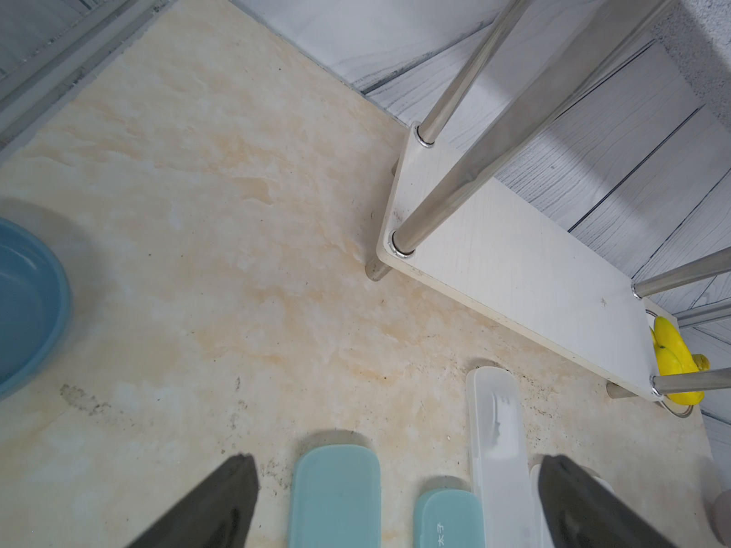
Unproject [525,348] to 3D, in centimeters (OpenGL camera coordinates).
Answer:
(23.1, -10.1, -42.0)

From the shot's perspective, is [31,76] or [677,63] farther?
[677,63]

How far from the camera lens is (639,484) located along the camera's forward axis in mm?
424

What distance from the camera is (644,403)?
1.650 feet

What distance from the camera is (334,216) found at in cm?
36.0

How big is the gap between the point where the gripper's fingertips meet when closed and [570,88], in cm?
18.8

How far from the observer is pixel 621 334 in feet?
1.401

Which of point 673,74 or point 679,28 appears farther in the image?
point 673,74

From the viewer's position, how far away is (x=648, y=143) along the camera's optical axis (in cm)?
43.7

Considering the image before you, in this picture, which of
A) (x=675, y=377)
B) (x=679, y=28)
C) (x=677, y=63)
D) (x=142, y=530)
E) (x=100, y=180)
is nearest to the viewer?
(x=142, y=530)

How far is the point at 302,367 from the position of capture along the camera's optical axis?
283 millimetres

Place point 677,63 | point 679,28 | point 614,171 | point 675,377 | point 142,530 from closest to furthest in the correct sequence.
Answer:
1. point 142,530
2. point 679,28
3. point 677,63
4. point 675,377
5. point 614,171

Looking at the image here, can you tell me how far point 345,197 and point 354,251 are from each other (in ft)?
0.222

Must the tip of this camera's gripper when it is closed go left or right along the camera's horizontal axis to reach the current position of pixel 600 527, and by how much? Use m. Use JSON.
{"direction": "right", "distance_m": 0.042}

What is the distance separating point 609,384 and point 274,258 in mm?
549

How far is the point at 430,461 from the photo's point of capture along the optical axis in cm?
30.1

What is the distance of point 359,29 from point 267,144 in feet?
0.656

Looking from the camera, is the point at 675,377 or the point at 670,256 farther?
the point at 670,256

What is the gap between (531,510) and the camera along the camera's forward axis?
0.320m

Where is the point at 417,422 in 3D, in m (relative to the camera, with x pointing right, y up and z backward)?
(0.055, -0.145, -0.310)

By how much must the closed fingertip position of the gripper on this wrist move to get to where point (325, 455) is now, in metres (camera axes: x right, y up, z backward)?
(-0.040, -0.088, -0.162)

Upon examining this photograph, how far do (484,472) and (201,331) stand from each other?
1.004 ft

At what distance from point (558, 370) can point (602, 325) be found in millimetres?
86

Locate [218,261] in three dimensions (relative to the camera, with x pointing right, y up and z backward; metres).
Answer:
(-0.130, 0.009, -0.287)

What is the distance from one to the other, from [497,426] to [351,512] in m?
0.182

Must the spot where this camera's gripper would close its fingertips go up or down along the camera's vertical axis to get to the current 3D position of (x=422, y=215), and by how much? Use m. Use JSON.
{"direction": "up", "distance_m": 0.101}

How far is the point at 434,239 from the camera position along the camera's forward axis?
326 mm
